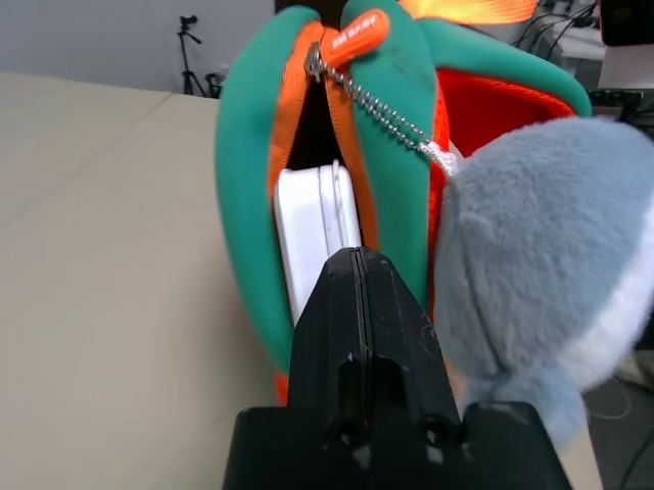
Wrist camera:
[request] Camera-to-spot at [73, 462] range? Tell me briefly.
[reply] The camera is 25.2 centimeters from the spot at [73, 462].
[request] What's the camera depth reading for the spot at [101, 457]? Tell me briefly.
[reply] The spot at [101, 457] sits about 25.5 centimeters away.
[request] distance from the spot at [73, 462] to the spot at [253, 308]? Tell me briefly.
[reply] It's about 19.5 centimeters.
